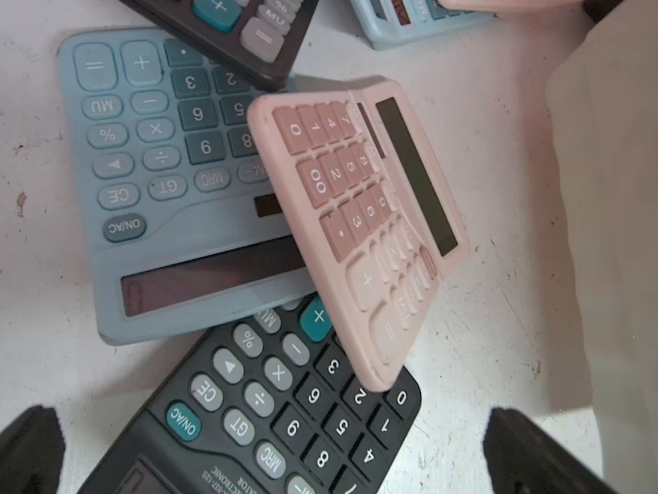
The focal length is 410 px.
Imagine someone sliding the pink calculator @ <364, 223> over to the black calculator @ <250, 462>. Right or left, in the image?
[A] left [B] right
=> [A]
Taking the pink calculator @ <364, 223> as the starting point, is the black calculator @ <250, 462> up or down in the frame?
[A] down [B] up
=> [A]
